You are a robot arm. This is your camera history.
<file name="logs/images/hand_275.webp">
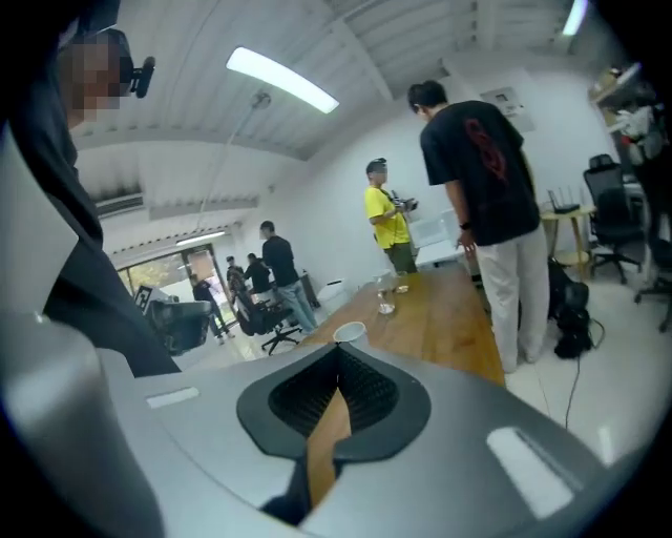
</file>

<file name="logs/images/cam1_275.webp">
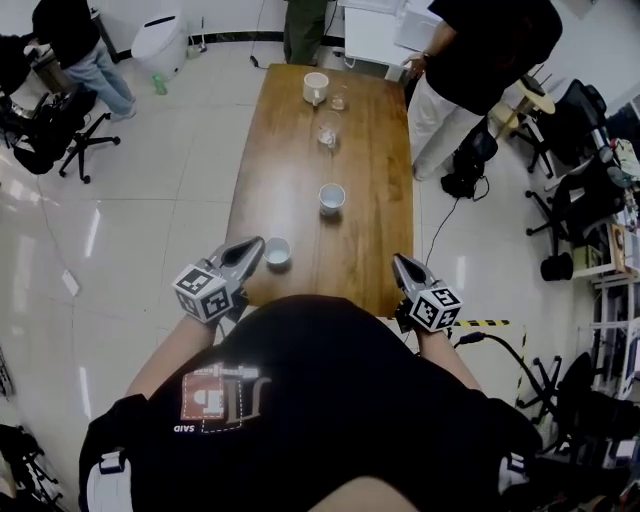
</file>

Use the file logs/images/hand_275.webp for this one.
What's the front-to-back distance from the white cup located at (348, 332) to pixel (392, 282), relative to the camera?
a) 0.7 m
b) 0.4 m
b)
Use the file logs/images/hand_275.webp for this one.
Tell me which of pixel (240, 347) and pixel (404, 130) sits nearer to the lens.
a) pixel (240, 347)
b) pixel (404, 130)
b)
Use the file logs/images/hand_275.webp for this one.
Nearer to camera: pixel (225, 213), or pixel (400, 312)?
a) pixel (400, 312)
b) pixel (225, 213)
a)
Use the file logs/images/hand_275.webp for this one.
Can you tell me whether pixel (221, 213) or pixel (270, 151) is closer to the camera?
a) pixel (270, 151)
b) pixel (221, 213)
a)
